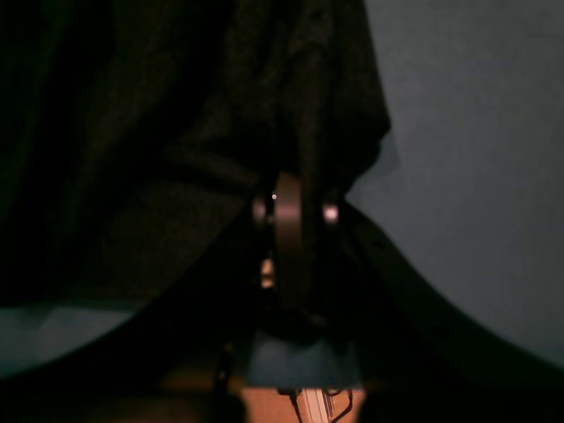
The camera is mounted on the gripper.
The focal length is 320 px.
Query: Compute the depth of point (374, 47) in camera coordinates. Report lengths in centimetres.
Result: Roughly 10.2 cm.
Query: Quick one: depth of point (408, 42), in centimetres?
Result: 10.1 cm, roughly.
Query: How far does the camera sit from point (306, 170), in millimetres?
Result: Its depth is about 97 mm.
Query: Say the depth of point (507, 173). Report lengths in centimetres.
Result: About 9.3 cm from the camera.
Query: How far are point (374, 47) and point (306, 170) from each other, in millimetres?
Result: About 47 mm, straight-line.
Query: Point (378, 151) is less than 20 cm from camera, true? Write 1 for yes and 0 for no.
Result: 1
